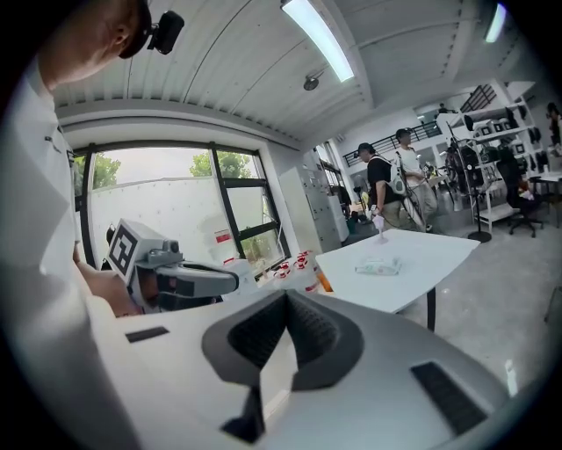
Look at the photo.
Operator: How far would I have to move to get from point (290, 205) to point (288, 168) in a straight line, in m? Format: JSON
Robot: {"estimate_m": 0.94}
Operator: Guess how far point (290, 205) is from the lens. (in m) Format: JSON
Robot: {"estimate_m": 2.24}
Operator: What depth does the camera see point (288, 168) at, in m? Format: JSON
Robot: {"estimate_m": 2.65}
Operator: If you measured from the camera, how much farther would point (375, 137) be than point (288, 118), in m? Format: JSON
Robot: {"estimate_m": 2.92}
